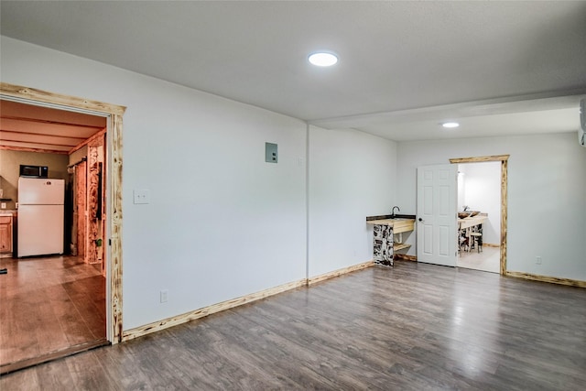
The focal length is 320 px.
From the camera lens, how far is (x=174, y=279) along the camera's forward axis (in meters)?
3.30

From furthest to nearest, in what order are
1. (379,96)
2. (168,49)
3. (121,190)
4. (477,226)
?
1. (477,226)
2. (379,96)
3. (121,190)
4. (168,49)

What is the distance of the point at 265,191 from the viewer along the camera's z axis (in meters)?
4.21

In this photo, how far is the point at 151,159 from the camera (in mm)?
3086

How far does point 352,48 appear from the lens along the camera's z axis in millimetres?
2332

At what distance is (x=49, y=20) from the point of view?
2039 millimetres

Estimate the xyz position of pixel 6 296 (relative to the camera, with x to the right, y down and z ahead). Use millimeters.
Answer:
(-3677, 1294, 4168)

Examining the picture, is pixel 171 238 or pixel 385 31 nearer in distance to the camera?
pixel 385 31

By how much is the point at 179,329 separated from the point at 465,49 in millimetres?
3463

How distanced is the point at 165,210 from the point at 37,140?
16.5 ft

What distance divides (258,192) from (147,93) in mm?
1696

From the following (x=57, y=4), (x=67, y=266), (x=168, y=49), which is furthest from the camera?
(x=67, y=266)

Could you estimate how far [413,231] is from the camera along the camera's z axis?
6.77 meters

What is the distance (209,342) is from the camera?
115 inches

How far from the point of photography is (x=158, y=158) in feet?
10.3

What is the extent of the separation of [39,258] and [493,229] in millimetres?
10889

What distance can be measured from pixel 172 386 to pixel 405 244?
17.9 ft

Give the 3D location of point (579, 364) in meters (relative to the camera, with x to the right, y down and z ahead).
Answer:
(2.31, 1.37, 2.62)

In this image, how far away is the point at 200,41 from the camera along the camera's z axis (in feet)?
7.43

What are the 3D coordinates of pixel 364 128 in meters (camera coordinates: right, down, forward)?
(1.25, -1.16, 5.63)

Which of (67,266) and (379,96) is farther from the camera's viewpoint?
(67,266)

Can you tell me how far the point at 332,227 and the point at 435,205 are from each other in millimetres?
2484

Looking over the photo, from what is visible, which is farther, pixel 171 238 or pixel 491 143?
pixel 491 143
